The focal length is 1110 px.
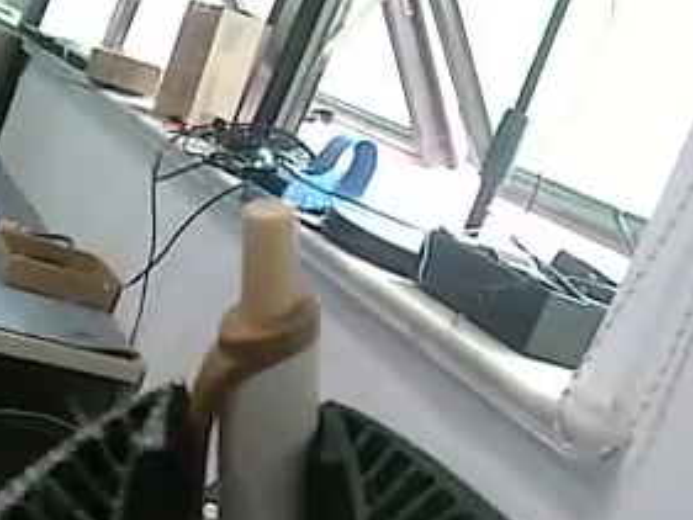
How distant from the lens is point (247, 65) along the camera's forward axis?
5.316ft

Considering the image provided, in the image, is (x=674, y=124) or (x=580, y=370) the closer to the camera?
(x=580, y=370)

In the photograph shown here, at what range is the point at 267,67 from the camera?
1.61 metres

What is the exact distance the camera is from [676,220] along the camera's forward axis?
71.0 cm

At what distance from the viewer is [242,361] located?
0.395 feet

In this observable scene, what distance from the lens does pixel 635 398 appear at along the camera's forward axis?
707 mm

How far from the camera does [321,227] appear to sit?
1060 millimetres

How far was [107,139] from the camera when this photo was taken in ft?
5.56

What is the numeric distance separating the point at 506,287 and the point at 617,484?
18.5cm

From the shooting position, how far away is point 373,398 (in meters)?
0.95

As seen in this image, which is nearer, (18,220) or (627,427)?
(627,427)

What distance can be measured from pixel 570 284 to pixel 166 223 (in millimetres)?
688

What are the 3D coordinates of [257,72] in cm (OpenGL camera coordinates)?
(-13.1, 27.6, -161.8)

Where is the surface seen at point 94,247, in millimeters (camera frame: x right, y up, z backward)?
(-364, 18, -1601)

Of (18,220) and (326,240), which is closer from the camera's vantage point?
(326,240)

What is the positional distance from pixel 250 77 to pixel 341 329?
2.296 feet

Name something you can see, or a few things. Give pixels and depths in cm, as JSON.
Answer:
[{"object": "pen", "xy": [260, 368], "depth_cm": 12.0}]

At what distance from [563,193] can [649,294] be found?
0.38 m
